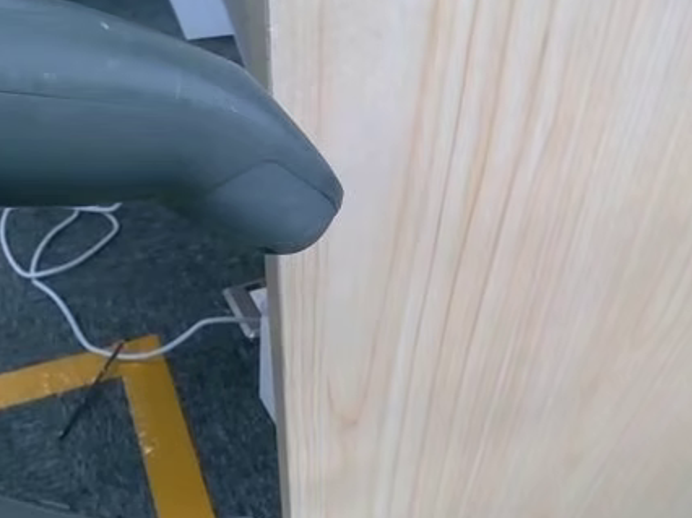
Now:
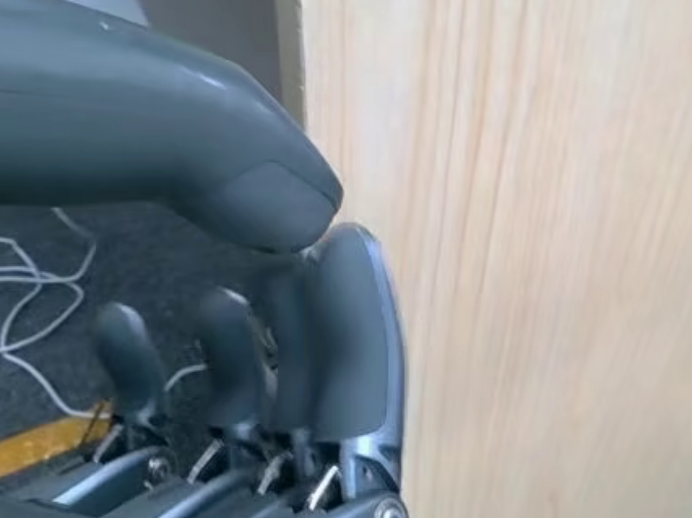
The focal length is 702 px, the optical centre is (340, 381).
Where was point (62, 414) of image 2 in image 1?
[81, 349]
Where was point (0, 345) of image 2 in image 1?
[30, 270]
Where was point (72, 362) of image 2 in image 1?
[98, 296]
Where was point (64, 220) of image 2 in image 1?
hidden
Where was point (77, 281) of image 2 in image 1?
[113, 212]
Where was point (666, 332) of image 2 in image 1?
[685, 377]
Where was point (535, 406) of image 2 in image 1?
[528, 442]
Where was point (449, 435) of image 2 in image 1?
[429, 465]
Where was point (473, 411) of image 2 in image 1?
[458, 444]
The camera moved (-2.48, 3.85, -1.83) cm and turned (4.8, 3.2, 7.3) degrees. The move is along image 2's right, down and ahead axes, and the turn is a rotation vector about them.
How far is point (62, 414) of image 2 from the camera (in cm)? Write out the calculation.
Match in image 1: (81, 349)
Lens distortion: small
Without the rotation = (81, 349) rotated by (-4.8, -3.2, -7.3) degrees = (37, 444)
Shift in y = 444 - 414 = 30 px
Pixels from centre = 444 - 381 = 63 px
Depth = (focal length * move down - pixels from centre * move ahead) / shift = (702 * 3.85 - 63 * (-1.83)) / 30 = (2702.7 - (-115.29)) / 30 = 2817.99 / 30 = 93.9 cm
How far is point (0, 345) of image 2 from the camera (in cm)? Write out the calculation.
Match in image 1: (30, 270)
Lens distortion: small
Without the rotation = (30, 270) rotated by (-4.8, -3.2, -7.3) degrees = (-24, 371)
Shift in y = 371 - 345 = 26 px
Pixels from centre = 371 - 381 = -10 px
Depth = (focal length * move down - pixels from centre * move ahead) / shift = (702 * 3.85 - (-10) * (-1.83)) / 26 = (2702.7 - 18.3) / 26 = 2684.4 / 26 = 103.2 cm
